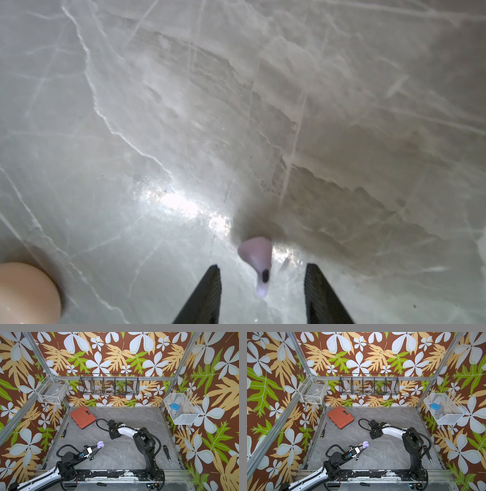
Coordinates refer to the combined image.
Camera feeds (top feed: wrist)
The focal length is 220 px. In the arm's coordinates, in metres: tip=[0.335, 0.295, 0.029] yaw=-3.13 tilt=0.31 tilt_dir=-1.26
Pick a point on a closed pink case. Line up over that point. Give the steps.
Closed pink case: at (8, 303)
Going straight down, the gripper lands at: (261, 266)
Gap right in the picture: about -0.129 m
Gap up in the picture: about -0.024 m
Picture right, in the arm's axes = (cos(yaw), sin(yaw)) = (cos(-3.13), sin(-3.13)) = (-1.000, -0.012)
Picture up, in the arm's axes = (-sin(yaw), cos(yaw)) = (0.012, -1.000)
Move = gap right * picture right + gap up * picture up = -0.129 * (-1.000, -0.012) + (-0.024) * (0.012, -1.000) = (0.129, 0.026) m
Target = tip + move = (0.335, 0.295) + (0.129, 0.026) = (0.464, 0.321) m
Length of the move = sqrt(0.129^2 + 0.026^2) = 0.132 m
Lined up already (within 0.02 m)? 0.132 >= 0.02, so no
